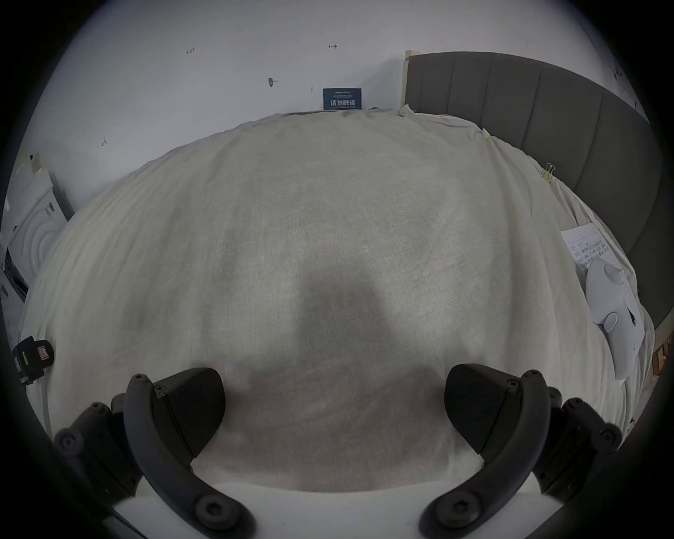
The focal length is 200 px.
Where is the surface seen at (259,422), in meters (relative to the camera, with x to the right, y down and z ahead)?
(-0.034, 0.066, 0.066)

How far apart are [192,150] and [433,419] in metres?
0.686

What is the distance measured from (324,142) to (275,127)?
0.257m

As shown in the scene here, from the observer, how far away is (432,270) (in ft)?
0.375

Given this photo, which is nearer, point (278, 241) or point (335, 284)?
point (335, 284)

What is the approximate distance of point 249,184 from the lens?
18.5 cm

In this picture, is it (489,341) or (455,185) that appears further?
(455,185)

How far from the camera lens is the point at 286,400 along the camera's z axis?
73 millimetres

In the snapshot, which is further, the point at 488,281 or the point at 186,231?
the point at 186,231

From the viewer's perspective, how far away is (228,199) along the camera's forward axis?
6.67 inches

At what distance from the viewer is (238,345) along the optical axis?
0.287ft

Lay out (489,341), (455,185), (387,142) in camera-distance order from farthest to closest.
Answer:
(387,142) > (455,185) > (489,341)

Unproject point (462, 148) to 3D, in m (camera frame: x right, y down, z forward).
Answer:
(0.215, -0.209, 0.259)

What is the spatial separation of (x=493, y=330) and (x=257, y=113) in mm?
1017

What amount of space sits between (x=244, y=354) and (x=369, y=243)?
0.099 m

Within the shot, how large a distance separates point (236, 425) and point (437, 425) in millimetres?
88

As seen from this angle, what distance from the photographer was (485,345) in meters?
0.083

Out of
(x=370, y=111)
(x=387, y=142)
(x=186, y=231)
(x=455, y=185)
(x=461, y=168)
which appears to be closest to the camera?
(x=186, y=231)

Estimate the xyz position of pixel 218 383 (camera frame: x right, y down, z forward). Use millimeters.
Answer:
(-55, 52, 72)

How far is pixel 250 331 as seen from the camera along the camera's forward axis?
9.3cm

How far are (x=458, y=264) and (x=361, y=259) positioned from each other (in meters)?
0.066

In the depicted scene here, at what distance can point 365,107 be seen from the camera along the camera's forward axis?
73.0 centimetres

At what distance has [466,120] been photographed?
1.257 feet
